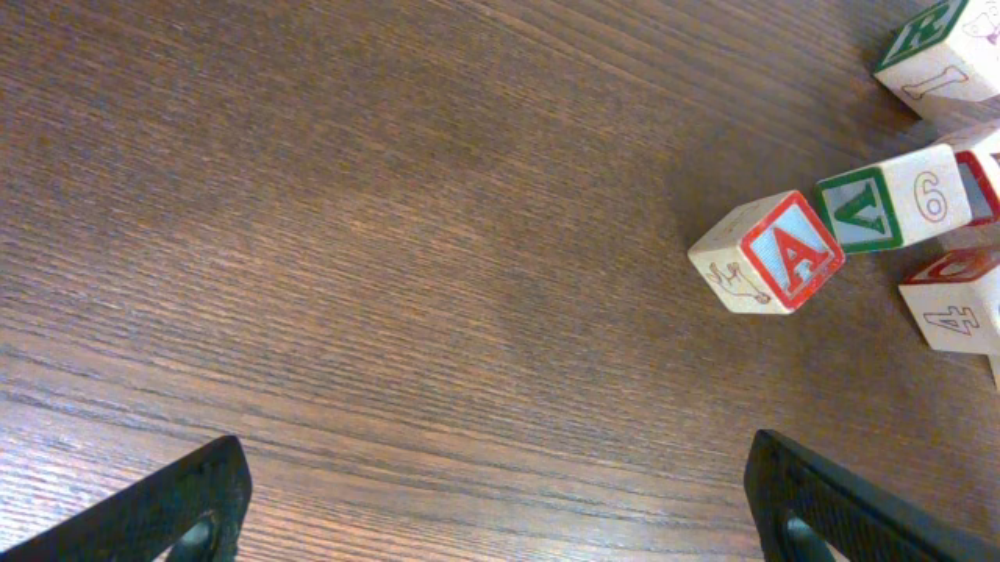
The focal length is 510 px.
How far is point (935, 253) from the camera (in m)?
0.208
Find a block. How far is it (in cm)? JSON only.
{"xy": [766, 258], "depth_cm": 16.1}
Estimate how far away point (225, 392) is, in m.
0.159
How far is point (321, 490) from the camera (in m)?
0.163
